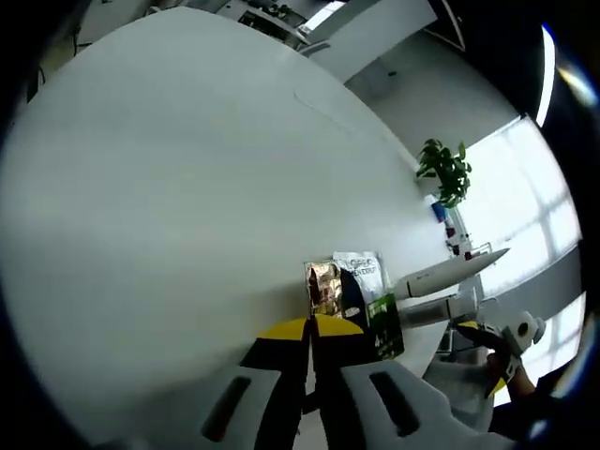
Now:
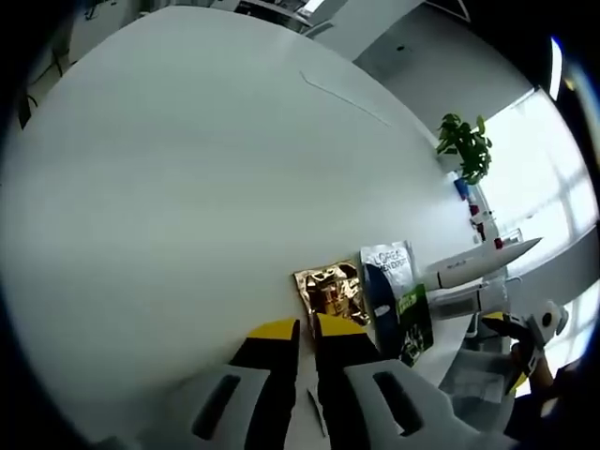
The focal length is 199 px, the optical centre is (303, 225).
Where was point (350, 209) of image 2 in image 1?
[326, 218]
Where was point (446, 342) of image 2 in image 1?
[417, 351]
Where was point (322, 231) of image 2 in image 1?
[299, 234]
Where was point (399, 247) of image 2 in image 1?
[370, 257]
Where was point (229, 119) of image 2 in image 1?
[226, 126]
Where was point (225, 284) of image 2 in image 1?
[211, 269]
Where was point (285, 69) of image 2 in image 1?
[279, 86]
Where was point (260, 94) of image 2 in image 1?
[255, 107]
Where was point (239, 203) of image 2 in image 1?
[229, 201]
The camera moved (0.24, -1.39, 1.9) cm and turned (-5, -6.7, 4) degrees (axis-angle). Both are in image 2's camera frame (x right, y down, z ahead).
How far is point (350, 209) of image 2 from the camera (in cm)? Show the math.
In image 1: (326, 218)
Lens distortion: small
Without the rotation = (326, 218) rotated by (5, 6.7, -4) degrees = (349, 198)
Shift in y = 198 − 209 = -11 px
Pixels from centre = 198 − 225 = -27 px
Depth = (focal length × move down − pixels from centre × move ahead) / shift = (199 × (-1.39) − (-27) × 1.9) / (-11) = (-276.61 − (-51.3)) / (-11) = -225.31 / (-11) = 20.5 cm
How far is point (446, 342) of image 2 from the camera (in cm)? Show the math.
In image 1: (417, 351)
Lens distortion: too large to triangulate
Depth ≈ 23.6 cm
